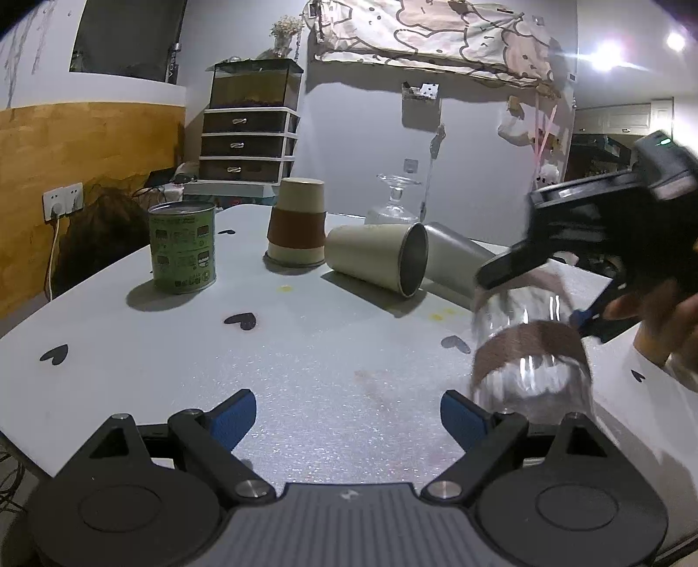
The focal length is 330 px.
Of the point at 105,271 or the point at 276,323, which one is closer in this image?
the point at 276,323

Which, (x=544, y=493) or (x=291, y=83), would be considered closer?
(x=544, y=493)

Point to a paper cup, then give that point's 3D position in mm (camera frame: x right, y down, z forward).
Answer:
(298, 223), at (-60, -113, 372)

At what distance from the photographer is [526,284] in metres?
0.17

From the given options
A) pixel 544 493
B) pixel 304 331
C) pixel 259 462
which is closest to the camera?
pixel 544 493

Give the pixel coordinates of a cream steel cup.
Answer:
(378,257)

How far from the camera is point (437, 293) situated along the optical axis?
0.38 meters

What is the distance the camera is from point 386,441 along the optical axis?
0.18 m

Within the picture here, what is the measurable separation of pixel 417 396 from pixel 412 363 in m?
0.04

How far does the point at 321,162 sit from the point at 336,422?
1.21 m

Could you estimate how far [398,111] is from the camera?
3.433ft

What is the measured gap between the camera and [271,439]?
0.17 metres

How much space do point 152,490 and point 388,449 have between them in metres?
0.14

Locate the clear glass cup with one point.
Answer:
[530,353]

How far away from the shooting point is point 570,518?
0.141ft

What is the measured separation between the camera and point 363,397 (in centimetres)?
20.8

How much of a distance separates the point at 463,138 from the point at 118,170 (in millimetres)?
1274

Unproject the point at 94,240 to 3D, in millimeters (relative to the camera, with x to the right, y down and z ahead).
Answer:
(-671, -207, 648)

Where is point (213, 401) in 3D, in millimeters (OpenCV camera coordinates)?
(-83, 51, 184)

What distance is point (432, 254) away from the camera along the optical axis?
0.37 meters
